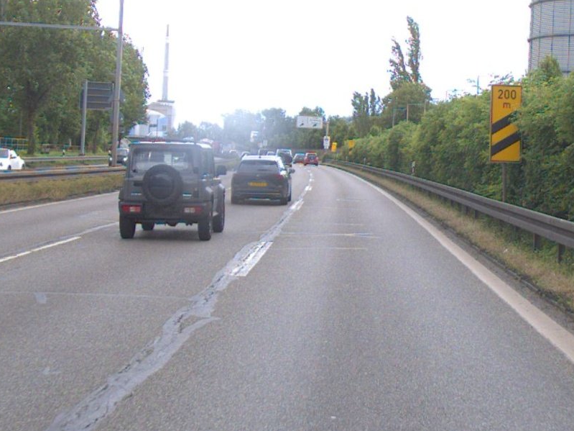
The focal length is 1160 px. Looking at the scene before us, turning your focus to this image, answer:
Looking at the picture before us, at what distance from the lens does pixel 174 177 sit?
20.0 metres

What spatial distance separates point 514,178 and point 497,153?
83 centimetres

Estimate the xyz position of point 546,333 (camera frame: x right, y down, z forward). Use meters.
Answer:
(2.34, 1.02, 10.38)

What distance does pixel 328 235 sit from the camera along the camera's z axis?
22.9 meters

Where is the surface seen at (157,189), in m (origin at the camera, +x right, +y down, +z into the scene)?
(-2.18, -0.42, 19.89)

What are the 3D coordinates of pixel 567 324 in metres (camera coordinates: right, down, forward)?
(2.68, 1.00, 11.00)

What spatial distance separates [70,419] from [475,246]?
46.9 feet

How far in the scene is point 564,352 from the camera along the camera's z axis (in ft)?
30.8

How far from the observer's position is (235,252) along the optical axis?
740 inches

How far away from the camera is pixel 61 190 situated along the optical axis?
116ft

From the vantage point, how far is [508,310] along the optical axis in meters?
12.0

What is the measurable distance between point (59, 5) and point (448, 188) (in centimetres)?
5337

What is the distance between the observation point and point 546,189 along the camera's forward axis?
65.5 ft

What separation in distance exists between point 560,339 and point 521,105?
44.6 feet

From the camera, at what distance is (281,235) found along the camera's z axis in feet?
74.4

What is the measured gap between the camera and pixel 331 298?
1295 cm
